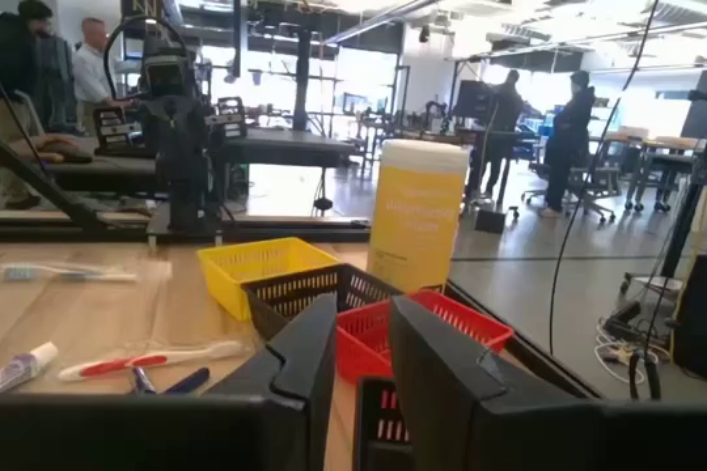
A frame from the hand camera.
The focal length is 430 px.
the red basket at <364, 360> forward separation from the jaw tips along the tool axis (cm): 21.1
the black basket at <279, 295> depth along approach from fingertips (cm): 34.2
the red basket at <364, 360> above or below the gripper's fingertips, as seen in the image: below
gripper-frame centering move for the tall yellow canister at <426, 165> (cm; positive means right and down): [9.8, 3.6]
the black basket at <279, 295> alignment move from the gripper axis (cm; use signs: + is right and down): [-7.0, 17.8]
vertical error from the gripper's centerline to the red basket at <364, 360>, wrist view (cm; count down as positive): 17.1
